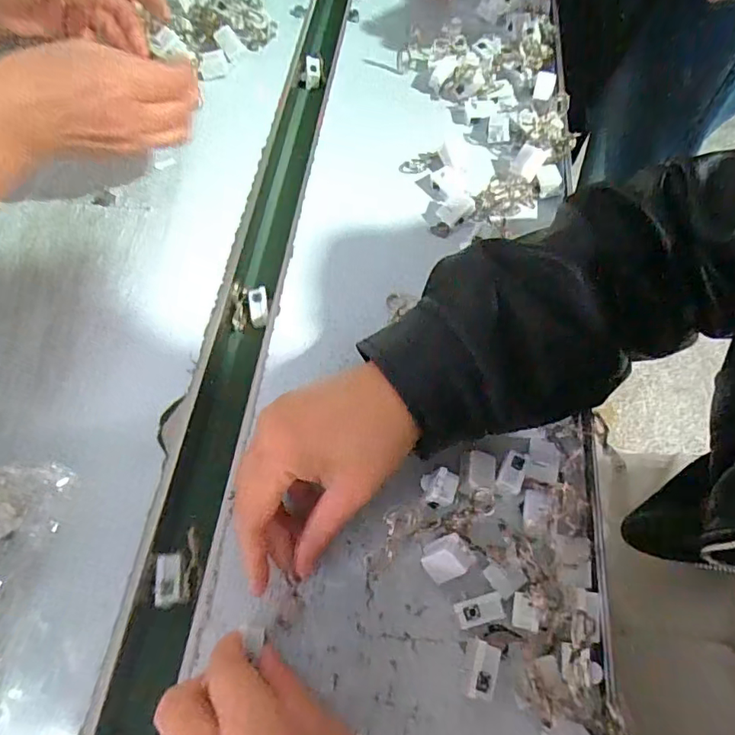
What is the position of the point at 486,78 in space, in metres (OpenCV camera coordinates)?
(0.109, -0.265, 0.478)

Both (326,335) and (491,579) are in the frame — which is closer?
(491,579)

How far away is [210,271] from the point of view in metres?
0.398

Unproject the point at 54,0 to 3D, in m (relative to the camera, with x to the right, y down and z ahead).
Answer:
(-0.239, -0.281, 0.399)

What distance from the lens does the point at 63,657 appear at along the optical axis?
27.6 centimetres

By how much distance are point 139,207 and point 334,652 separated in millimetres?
359

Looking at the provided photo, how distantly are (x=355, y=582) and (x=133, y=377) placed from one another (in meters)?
0.198

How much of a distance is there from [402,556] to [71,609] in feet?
0.599

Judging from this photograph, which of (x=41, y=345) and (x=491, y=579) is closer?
(x=491, y=579)

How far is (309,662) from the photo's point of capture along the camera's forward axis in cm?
27.7

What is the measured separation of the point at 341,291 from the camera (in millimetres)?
384

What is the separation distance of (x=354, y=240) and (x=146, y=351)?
17.4cm

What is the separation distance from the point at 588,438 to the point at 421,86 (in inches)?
14.90

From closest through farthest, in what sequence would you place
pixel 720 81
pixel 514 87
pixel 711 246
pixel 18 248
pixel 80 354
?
pixel 711 246 → pixel 80 354 → pixel 18 248 → pixel 514 87 → pixel 720 81

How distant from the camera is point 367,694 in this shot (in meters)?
0.272

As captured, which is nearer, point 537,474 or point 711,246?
point 711,246

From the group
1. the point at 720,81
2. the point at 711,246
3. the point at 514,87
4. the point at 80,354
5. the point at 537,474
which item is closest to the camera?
the point at 711,246

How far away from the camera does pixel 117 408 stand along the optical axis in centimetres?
33.9

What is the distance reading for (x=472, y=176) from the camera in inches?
17.19

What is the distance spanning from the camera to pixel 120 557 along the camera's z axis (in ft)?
0.974

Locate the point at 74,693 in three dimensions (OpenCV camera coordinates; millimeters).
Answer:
(-152, 169, 271)

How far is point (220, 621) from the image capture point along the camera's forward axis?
287mm

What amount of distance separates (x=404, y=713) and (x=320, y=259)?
0.293 m
